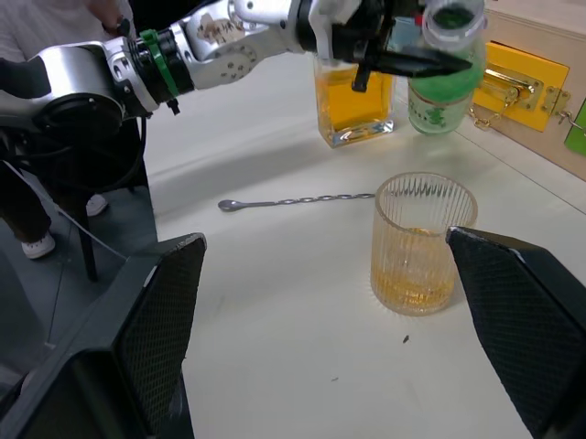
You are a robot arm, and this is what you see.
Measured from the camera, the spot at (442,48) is 29 cm away.
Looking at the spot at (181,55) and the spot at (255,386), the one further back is the spot at (181,55).
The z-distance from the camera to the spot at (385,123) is 47 cm.
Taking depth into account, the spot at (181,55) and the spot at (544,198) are 38 cm apart.
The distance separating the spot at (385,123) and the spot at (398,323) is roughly 28 cm.
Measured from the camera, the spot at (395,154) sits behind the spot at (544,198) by 9 cm.
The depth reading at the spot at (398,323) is 28 cm.
